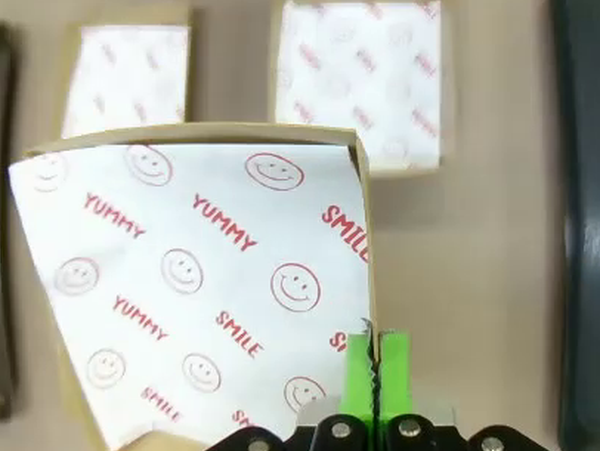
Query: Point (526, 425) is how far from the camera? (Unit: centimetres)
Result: 36.1 centimetres.
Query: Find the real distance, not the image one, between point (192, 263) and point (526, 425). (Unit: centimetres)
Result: 31.7 centimetres.
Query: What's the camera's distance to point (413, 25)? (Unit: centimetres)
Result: 37.8 centimetres.
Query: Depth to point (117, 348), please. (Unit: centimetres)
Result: 17.9 centimetres.
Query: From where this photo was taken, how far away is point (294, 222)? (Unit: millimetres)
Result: 150 millimetres.
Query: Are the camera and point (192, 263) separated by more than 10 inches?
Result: No.
